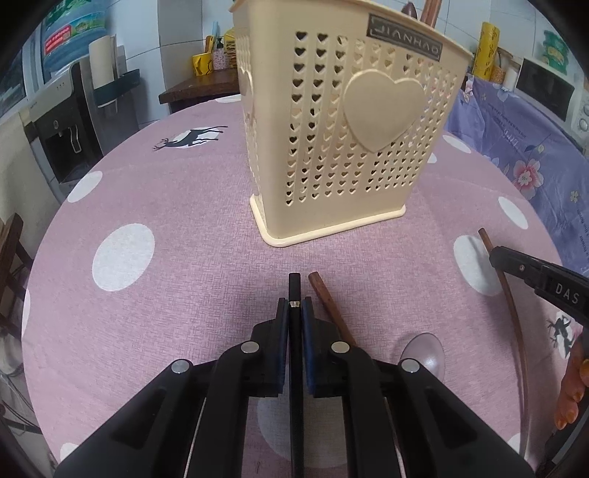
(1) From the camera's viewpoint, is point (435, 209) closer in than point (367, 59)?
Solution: no
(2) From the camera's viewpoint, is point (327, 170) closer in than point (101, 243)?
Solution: yes
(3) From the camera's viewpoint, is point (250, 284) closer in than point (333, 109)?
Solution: no
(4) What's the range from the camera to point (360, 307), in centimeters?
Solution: 13.5 cm
